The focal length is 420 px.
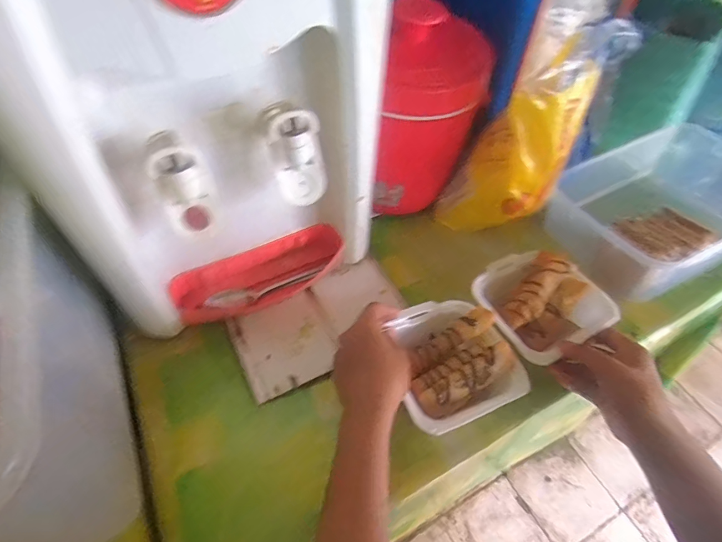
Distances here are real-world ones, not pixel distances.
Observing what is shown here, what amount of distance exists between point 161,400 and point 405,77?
17.03 inches

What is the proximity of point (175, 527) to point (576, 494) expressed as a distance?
1.035 metres

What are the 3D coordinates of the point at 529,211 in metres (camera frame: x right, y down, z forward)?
(0.217, -0.077, 0.546)

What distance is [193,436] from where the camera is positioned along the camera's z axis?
0.423m

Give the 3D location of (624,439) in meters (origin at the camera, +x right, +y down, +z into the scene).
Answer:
(0.256, 0.163, 0.407)

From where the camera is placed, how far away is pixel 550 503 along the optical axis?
3.427ft

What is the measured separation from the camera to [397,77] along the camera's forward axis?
18.07 inches

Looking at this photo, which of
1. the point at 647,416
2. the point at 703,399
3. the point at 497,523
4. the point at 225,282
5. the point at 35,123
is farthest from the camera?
the point at 703,399

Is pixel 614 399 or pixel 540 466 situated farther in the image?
pixel 540 466

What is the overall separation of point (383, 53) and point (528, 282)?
1.000ft

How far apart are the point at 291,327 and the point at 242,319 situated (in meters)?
0.061

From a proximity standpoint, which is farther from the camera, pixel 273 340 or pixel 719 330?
pixel 719 330

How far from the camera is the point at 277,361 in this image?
19.21 inches

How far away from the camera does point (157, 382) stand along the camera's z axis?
459mm

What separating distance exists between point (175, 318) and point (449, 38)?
1.436ft

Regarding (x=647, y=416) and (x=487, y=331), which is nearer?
(x=647, y=416)

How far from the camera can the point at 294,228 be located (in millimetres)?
522

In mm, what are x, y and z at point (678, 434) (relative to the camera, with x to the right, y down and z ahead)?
(286, 147, 378)

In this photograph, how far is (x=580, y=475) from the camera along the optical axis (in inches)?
42.70

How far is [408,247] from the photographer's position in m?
0.599

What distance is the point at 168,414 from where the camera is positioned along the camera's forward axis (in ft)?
1.433

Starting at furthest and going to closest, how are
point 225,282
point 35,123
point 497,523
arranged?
point 497,523, point 225,282, point 35,123

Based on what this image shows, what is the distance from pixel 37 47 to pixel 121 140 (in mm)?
106
